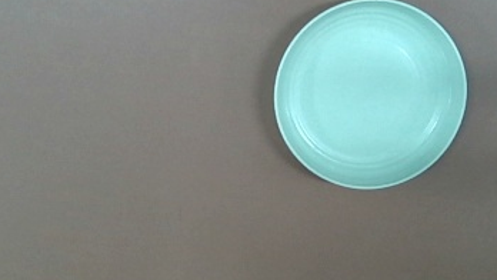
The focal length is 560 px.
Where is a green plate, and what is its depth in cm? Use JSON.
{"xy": [370, 87], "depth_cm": 59.1}
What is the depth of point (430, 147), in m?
0.59
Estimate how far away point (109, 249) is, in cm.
62.8
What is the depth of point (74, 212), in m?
0.62
